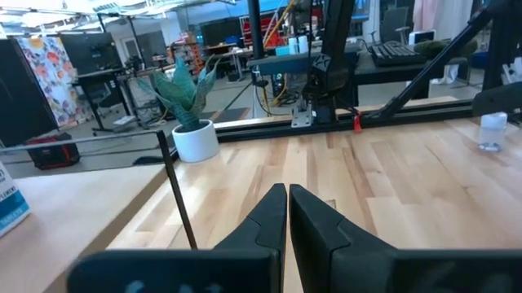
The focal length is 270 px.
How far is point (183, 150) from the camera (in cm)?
61.1
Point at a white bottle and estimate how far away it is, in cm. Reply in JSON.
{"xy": [493, 121], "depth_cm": 43.2}
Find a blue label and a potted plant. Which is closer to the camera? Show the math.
Blue label: at (13, 204), depth ≈ 19.2 cm
Potted plant: at (182, 96), depth ≈ 57.4 cm
Depths: 19.2 < 57.4
Answer: blue label
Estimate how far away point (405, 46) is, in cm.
107.8
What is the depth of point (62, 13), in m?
4.45
